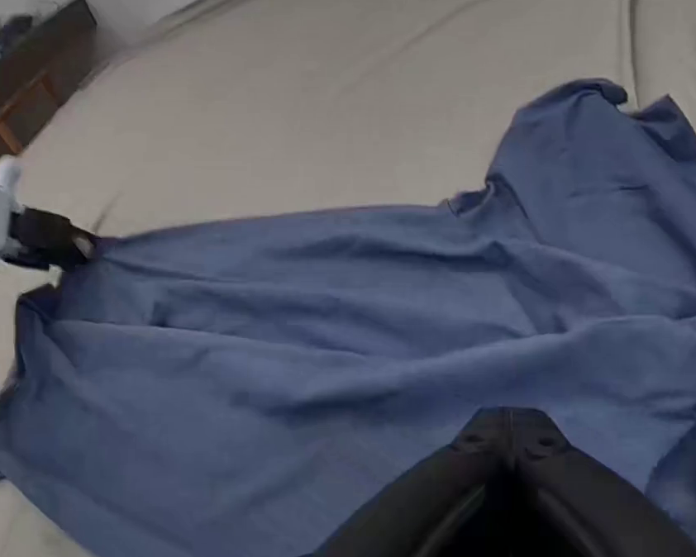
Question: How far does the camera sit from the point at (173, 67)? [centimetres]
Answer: 89.9 centimetres

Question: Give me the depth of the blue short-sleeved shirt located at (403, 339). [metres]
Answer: 0.272 metres

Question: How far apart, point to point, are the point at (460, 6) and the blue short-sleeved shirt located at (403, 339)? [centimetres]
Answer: 52.1 centimetres

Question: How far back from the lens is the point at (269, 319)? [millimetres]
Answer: 324 millimetres

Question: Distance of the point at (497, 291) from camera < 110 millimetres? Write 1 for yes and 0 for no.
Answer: 0

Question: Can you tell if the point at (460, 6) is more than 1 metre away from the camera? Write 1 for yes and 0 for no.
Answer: 0

